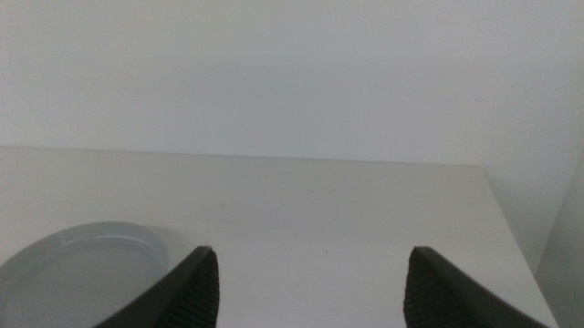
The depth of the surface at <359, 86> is 61.3 centimeters.
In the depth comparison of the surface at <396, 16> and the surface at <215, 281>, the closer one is the surface at <215, 281>.
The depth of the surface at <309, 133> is 66.1 centimeters.
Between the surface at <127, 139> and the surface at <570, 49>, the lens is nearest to the surface at <570, 49>.
